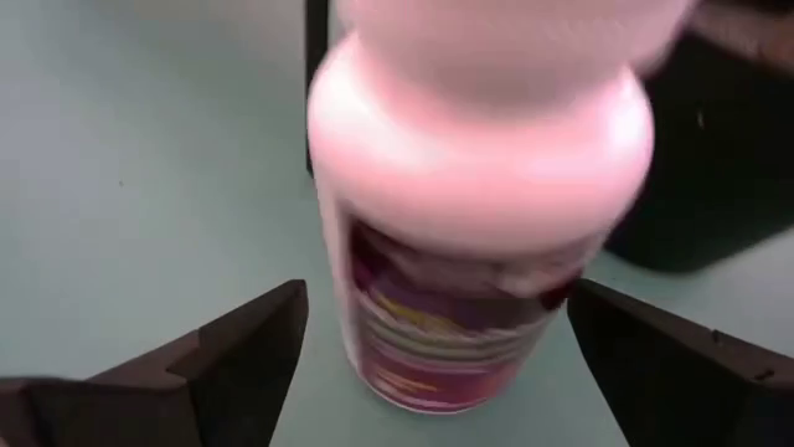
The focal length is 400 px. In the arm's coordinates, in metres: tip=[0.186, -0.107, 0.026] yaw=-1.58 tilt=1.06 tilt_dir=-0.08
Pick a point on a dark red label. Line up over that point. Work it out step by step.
Dark red label: pixel (434, 296)
Spot straight below the gripper: (411, 359)
Gap right in the picture ≈ -0.008 m (measured in the arm's xy plane; from this camera angle, the point appears right of the landing spot)
Gap up in the picture ≈ -0.019 m (measured in the arm's xy plane; from this camera angle, the point appears above the landing spot)
Picture right, in the arm's axes = (cos(yaw), sin(yaw)) = (cos(-1.58), sin(-1.58)) = (-0.009, -1.000)
Picture up, in the arm's axes = (-sin(yaw), cos(yaw)) = (1.000, -0.009)
Move = gap right × picture right + gap up × picture up = -0.008 × (-0.009, -1.000) + (-0.019) × (1.000, -0.009) = (-0.019, 0.008) m
Target = tip + move = (0.186, -0.107) + (-0.019, 0.008) = (0.167, -0.099) m
Distance to move = √((-0.019)² + 0.008²) = 0.021 m
Already lined up (within 0.02 m)? 0.021 ≥ 0.02, so no
